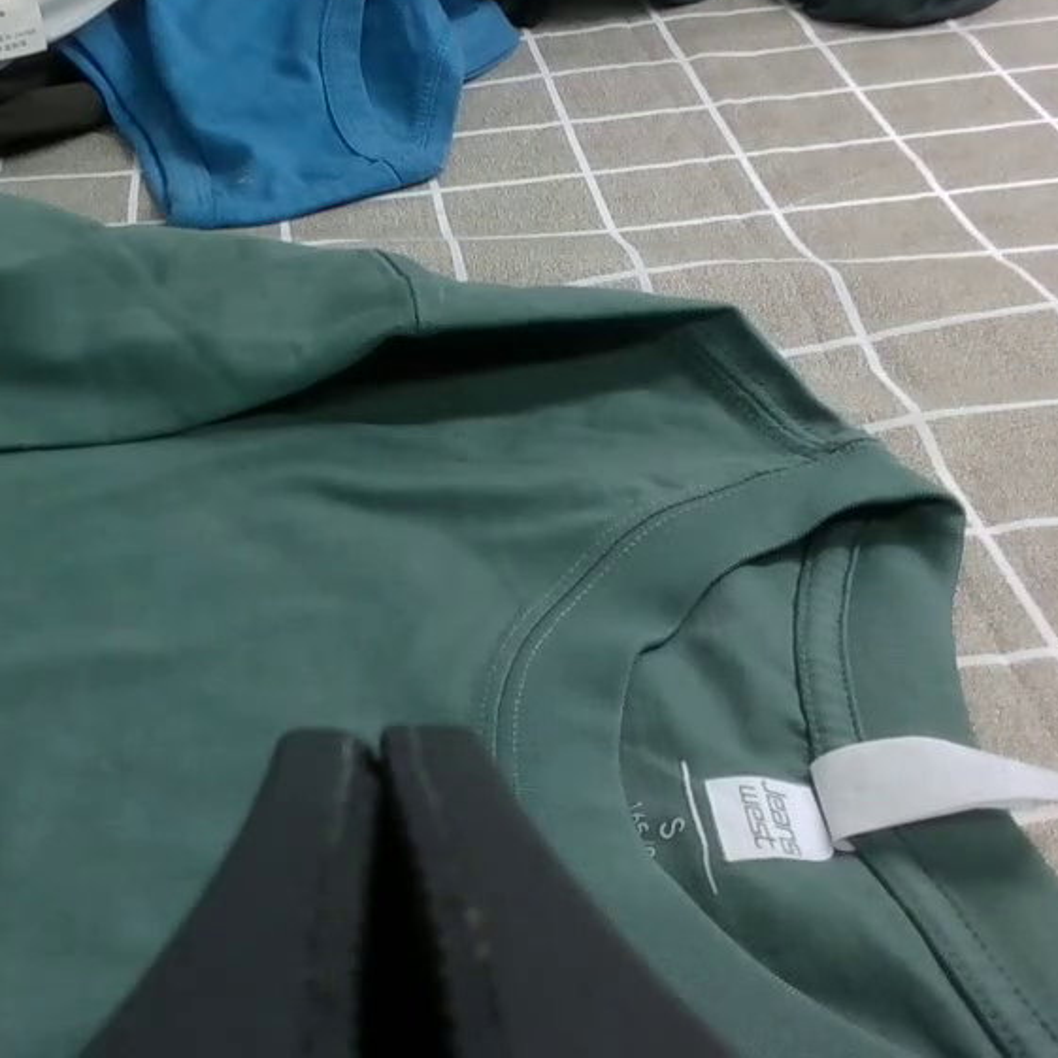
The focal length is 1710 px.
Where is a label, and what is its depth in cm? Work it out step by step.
Location: (768, 819)
Edges: (713, 819), (823, 819)
Apparent span = 823 − 713 = 110 px
Physical span ≈ 2.0 cm
Distance = focal length × physical span / apparent span = 1710 × 2.0 / 110 = 31.1 cm
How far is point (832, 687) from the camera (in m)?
0.345
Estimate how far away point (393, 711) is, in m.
0.355
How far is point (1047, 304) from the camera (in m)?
0.461
